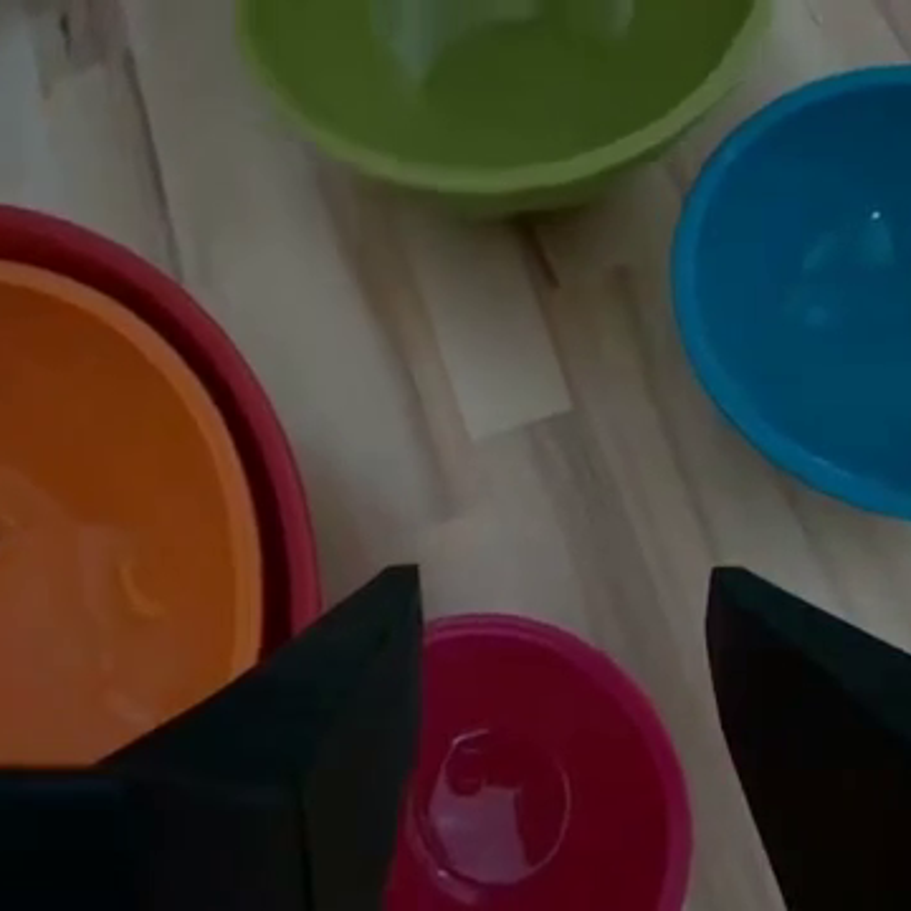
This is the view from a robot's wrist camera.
- fingers to the magenta bowl at <530, 775> how far
Use meters. Just the number.
= 0.187
